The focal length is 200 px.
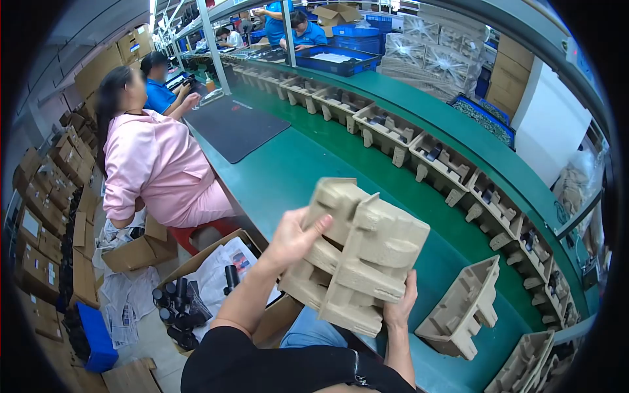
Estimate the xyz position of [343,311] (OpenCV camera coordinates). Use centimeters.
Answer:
(5.4, 18.3, 29.0)

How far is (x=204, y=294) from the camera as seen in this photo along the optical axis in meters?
0.742

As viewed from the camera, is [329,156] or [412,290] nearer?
[412,290]

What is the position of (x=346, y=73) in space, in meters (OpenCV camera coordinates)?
(0.217, -0.757, 1.015)

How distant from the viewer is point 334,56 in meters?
1.268

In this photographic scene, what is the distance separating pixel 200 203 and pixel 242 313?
635 mm

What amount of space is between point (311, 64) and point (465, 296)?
1.545 metres

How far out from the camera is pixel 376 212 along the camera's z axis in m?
0.263

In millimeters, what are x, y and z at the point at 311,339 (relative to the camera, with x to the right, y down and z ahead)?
(4, 400, 479)

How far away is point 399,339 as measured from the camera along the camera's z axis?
27.6 centimetres

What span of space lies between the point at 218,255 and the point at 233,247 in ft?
0.302

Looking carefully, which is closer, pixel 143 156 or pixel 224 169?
pixel 143 156

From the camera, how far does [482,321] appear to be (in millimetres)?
236

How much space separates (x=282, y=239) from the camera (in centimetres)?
28.2

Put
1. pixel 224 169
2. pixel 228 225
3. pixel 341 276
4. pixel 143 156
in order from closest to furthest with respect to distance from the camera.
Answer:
pixel 341 276 → pixel 143 156 → pixel 224 169 → pixel 228 225

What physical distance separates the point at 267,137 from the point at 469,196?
74.5cm

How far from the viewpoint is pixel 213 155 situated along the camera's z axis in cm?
75.1

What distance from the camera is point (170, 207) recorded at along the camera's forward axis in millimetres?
701

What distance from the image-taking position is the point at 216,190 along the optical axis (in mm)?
834

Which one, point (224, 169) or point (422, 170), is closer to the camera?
point (422, 170)

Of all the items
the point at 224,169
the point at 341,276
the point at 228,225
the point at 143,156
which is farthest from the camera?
the point at 228,225

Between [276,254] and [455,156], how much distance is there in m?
0.622

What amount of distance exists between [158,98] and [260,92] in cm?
70.5
